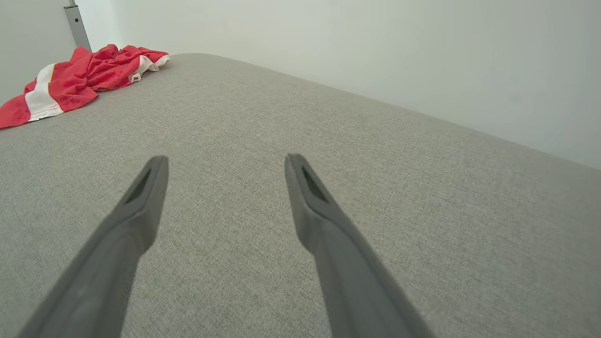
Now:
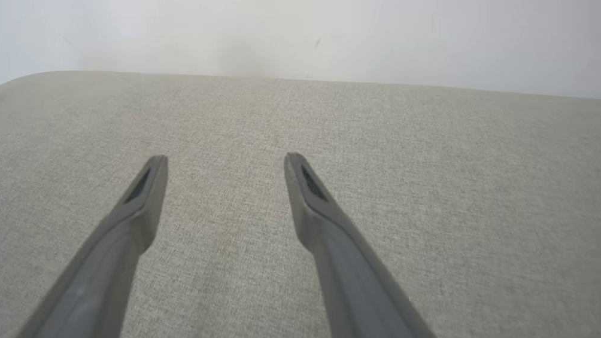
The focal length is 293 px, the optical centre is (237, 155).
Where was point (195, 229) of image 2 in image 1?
[437, 318]
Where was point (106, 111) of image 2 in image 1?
[293, 122]
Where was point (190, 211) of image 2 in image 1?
[425, 290]
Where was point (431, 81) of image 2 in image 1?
out of view
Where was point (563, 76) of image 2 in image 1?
out of view
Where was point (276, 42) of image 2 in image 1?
[469, 77]
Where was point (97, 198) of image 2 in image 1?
hidden
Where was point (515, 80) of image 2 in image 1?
out of view
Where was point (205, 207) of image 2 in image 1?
[444, 292]
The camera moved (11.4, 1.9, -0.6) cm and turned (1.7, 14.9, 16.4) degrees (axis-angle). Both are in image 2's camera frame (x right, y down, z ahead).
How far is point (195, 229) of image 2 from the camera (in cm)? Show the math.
In image 1: (437, 318)
Lens distortion: small
With the camera's turn undone = (437, 318) rotated by (-1.7, -14.9, -16.4) degrees = (375, 260)
Disparity in x = 375 − 195 = 180 px
Pixels from centre = 375 − 237 = 138 px
Depth = (focal length × move right − pixels from centre × move ahead) ÷ disparity = (293 × 11.4 − 138 × (-0.6)) ÷ 180 = (3340.2 − (-82.8)) ÷ 180 = 3423 ÷ 180 = 19.0 cm
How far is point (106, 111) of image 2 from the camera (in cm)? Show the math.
In image 1: (293, 122)
Lens distortion: small
With the camera's turn undone = (293, 122) rotated by (-1.7, -14.9, -16.4) degrees = (207, 128)
Disparity in x = 207 − 106 = 101 px
Pixels from centre = 207 − 237 = -30 px
Depth = (focal length × move right − pixels from centre × move ahead) ÷ disparity = (293 × 11.4 − (-30) × (-0.6)) ÷ 101 = (3340.2 − 18) ÷ 101 = 3322.2 ÷ 101 = 32.9 cm
